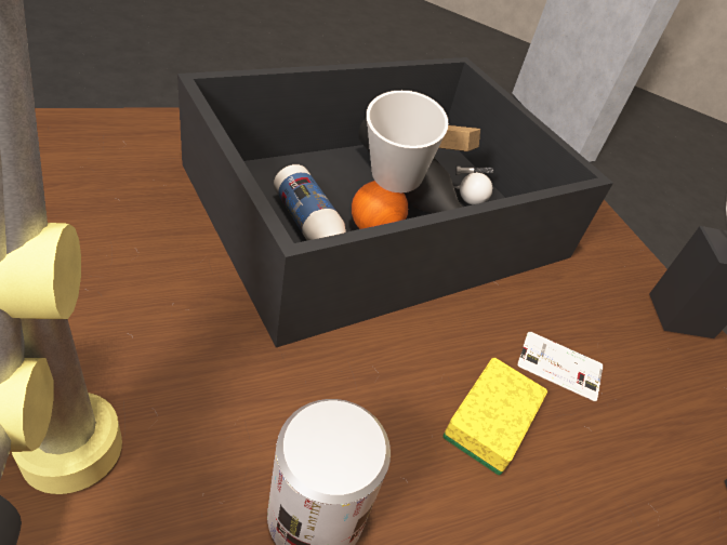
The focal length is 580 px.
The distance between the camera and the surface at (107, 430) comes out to 44.0 cm.
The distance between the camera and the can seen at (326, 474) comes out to 36.3 cm.
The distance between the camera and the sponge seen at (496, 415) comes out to 51.1 cm.
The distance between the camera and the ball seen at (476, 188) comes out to 74.3 cm.
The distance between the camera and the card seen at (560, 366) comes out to 60.2 cm.
